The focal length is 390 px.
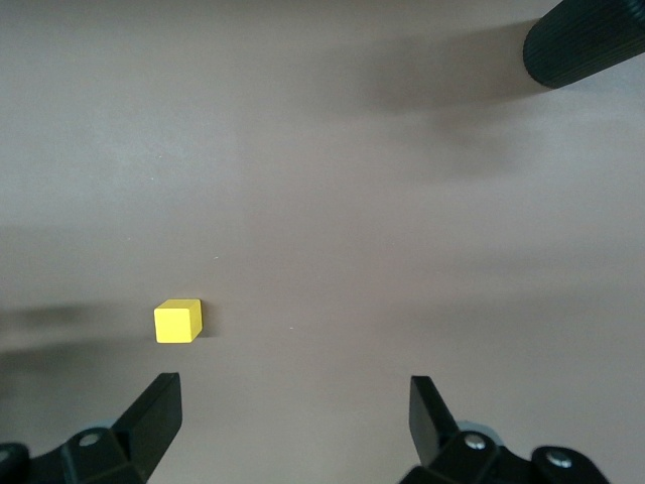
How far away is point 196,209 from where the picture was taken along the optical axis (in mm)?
561

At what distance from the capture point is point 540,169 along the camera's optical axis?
547mm

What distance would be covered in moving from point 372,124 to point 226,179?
0.721 feet

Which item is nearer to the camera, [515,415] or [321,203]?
[321,203]

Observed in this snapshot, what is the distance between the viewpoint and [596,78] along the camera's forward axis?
1.734ft

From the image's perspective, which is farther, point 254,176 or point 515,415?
point 515,415

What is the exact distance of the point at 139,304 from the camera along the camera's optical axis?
58.2 cm

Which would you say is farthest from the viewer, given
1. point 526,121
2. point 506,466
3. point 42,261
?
point 42,261

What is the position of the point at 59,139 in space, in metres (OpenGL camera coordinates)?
(-0.377, 0.148, -0.549)

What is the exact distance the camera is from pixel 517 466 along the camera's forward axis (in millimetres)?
102

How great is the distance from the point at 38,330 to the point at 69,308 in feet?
0.201

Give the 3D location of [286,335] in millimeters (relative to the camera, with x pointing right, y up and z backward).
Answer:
(-57, -138, -586)

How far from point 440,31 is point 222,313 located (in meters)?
0.502

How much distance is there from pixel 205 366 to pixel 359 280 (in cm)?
27.0

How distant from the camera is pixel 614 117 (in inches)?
21.08

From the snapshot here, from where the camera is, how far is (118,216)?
1.850 ft

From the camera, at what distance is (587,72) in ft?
1.467

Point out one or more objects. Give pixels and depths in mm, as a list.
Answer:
- black cylinder (590,41): 390 mm
- yellow block (178,321): 530 mm
